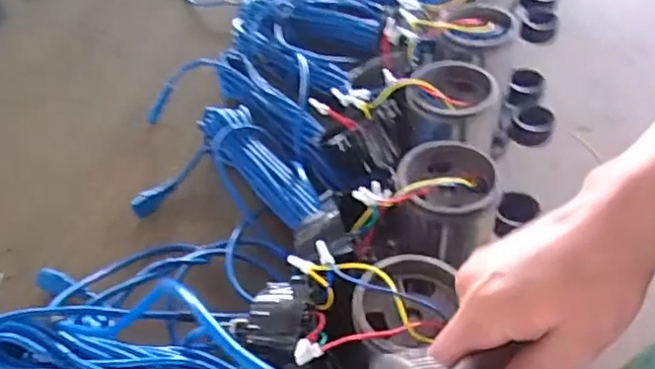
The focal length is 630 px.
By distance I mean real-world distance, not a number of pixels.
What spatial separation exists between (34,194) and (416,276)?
1.853 feet

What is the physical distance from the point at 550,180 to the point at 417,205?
5.929 feet

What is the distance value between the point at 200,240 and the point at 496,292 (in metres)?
0.546

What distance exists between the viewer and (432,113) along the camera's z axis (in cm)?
63.3

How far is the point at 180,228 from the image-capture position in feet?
2.634

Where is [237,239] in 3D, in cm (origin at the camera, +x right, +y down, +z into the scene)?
(-10.8, 6.6, 75.3)

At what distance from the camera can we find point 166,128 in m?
0.924

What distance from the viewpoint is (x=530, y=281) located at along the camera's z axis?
306mm

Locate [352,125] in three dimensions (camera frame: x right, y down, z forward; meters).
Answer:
(0.027, -0.064, 0.684)

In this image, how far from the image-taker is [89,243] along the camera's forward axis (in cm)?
79.8

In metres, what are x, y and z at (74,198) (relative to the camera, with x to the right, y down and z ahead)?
(-0.334, 0.019, 0.830)

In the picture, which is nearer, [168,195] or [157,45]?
[168,195]

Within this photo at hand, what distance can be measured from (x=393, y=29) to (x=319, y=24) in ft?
0.903

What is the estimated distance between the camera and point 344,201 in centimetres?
58.6

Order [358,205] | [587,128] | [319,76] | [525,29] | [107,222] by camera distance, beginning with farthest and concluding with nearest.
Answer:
[587,128], [525,29], [319,76], [107,222], [358,205]

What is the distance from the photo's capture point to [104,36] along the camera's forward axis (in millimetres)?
1139

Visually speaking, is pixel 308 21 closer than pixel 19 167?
No

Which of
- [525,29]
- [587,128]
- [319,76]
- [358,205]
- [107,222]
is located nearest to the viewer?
[358,205]

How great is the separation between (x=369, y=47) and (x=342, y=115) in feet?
1.173

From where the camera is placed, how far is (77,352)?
56.4 cm

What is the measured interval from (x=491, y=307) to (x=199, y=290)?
485mm

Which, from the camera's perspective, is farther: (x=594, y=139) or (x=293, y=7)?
(x=594, y=139)

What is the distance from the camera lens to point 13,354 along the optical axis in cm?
56.6
